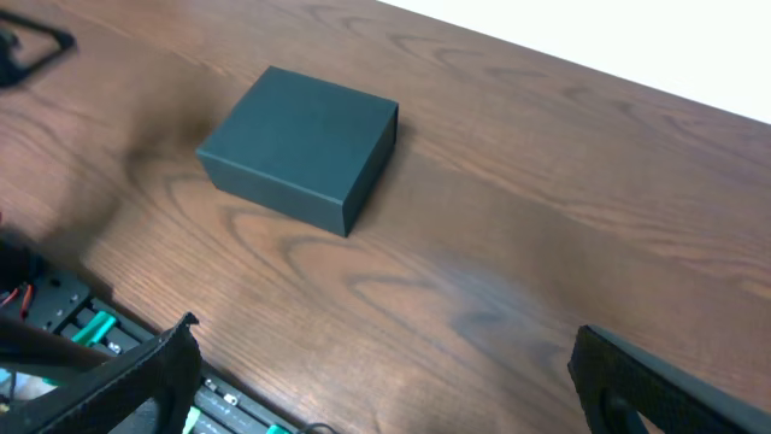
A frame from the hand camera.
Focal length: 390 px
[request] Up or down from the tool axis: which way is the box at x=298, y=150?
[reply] Down
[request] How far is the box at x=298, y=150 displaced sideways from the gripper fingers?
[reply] Left: 11 cm
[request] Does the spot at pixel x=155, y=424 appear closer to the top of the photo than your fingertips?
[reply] No
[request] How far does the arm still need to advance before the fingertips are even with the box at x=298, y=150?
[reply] About 40 cm
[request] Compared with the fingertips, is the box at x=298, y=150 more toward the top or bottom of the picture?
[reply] Top
